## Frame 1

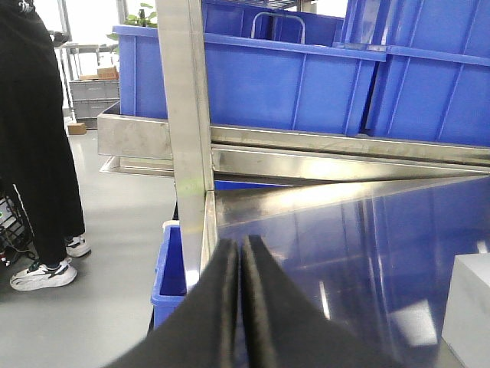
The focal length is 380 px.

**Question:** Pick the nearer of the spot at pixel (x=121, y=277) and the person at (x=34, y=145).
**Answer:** the person at (x=34, y=145)

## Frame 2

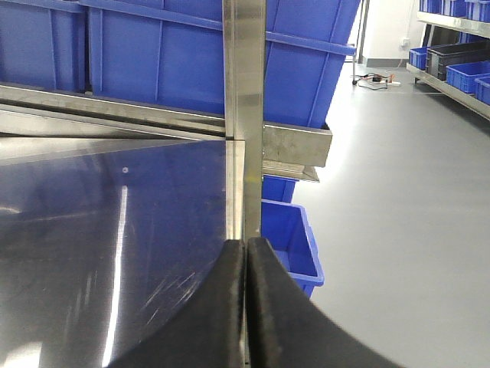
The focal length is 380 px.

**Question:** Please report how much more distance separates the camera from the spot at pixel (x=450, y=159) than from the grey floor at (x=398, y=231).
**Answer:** around 2.5 feet

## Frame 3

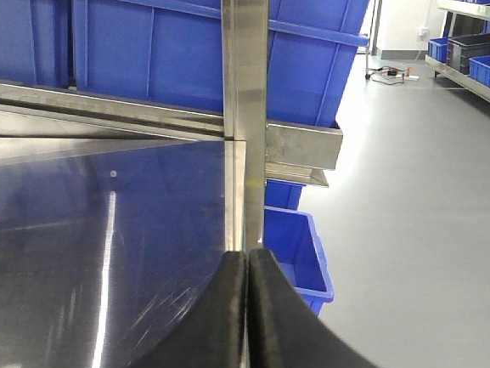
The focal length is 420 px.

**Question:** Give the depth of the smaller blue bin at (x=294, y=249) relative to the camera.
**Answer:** around 4.4 feet

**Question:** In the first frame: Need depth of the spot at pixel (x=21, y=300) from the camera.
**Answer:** around 5.2 feet

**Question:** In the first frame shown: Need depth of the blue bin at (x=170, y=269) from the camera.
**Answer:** around 3.2 feet

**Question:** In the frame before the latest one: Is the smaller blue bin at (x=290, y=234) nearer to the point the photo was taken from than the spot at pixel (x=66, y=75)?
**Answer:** no

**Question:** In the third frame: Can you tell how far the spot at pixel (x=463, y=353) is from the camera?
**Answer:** around 4.1 feet

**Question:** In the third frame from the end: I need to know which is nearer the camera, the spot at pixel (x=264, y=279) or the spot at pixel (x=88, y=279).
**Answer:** the spot at pixel (x=264, y=279)

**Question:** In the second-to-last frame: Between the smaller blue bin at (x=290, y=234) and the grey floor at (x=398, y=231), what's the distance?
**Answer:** around 2.3 feet

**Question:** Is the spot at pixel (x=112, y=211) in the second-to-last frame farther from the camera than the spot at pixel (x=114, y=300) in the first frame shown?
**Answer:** no

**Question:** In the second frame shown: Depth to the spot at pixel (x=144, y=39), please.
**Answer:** around 2.2 feet

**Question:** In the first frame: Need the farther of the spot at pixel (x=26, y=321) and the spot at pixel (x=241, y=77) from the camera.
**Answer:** the spot at pixel (x=26, y=321)

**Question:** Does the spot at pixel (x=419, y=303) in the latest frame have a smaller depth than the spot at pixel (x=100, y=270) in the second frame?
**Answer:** no

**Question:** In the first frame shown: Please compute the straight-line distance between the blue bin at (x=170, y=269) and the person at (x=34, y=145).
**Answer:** around 2.8 feet

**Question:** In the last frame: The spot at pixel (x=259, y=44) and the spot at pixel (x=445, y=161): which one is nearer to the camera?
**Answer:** the spot at pixel (x=259, y=44)

